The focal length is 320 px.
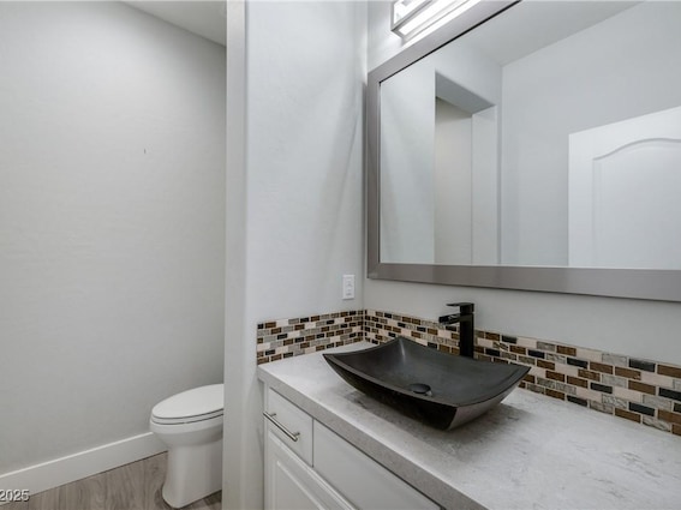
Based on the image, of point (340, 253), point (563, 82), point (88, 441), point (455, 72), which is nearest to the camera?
point (563, 82)

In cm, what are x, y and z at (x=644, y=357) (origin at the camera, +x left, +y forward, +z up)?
(-77, 81, -26)

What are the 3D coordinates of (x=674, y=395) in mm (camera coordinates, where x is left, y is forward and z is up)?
(-792, 756, -333)

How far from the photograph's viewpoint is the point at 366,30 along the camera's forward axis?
1.59 metres

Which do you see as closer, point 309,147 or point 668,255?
point 668,255

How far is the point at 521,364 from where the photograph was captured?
40.5 inches

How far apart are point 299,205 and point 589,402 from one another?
1154 millimetres

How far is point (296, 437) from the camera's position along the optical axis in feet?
3.33

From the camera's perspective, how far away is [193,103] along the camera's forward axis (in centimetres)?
223

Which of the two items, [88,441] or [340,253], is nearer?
[340,253]

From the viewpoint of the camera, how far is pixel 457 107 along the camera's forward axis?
125 centimetres

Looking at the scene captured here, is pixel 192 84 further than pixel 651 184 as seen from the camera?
Yes

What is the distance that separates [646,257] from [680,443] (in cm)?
43

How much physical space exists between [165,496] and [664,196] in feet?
7.70

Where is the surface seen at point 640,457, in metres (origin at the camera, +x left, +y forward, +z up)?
(-0.63, 0.68, -0.43)

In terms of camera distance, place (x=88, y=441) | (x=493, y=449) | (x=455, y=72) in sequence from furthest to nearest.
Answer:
1. (x=88, y=441)
2. (x=455, y=72)
3. (x=493, y=449)

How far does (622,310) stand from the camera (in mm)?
838

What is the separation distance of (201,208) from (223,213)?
151mm

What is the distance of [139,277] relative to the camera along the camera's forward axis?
6.65ft

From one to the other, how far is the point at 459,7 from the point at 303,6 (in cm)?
63

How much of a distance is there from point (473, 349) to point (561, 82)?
2.94 feet

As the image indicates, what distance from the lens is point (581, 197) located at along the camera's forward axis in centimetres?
92

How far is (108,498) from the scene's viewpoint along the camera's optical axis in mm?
1695
